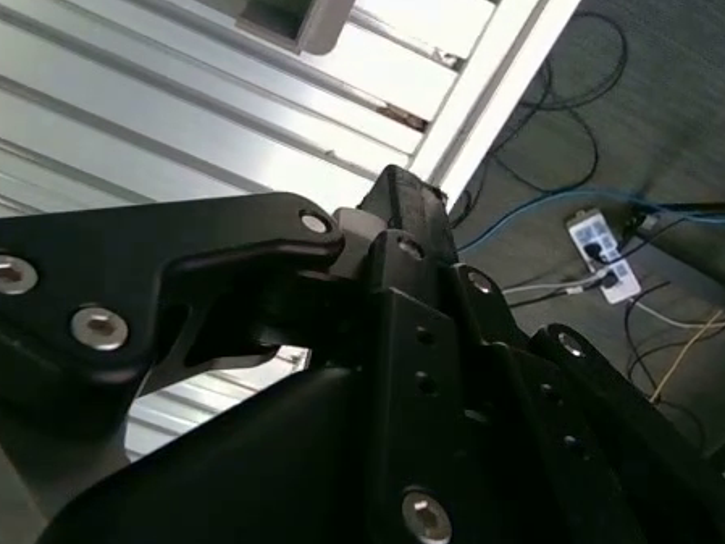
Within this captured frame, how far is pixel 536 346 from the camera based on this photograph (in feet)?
0.405

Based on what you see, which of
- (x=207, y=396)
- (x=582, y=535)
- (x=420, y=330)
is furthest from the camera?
(x=207, y=396)

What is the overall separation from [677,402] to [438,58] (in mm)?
1512

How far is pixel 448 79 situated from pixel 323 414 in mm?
289

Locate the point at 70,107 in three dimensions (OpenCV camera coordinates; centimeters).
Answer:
(-16.6, -9.4, 35.8)

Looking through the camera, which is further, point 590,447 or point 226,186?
point 226,186

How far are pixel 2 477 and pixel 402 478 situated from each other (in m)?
0.044

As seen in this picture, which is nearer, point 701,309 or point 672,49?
point 672,49

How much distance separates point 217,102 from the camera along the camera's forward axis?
0.354 meters

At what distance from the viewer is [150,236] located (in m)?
0.092

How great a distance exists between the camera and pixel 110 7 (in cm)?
32.5

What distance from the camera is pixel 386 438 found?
74 mm

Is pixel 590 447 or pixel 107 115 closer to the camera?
pixel 590 447

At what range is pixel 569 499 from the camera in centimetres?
7.8

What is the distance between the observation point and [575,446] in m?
0.089

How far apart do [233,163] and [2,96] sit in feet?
0.441

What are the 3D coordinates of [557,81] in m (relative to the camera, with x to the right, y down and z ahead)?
(0.363, -0.354, 1.168)

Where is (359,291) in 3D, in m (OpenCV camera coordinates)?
(-0.001, 0.003, 0.114)

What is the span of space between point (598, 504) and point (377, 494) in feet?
0.101

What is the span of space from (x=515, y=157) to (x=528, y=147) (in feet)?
0.102

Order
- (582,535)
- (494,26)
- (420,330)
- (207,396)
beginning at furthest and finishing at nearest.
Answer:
1. (207,396)
2. (494,26)
3. (420,330)
4. (582,535)

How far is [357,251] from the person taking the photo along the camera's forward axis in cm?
12.6

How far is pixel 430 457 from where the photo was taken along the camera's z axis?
0.075 metres
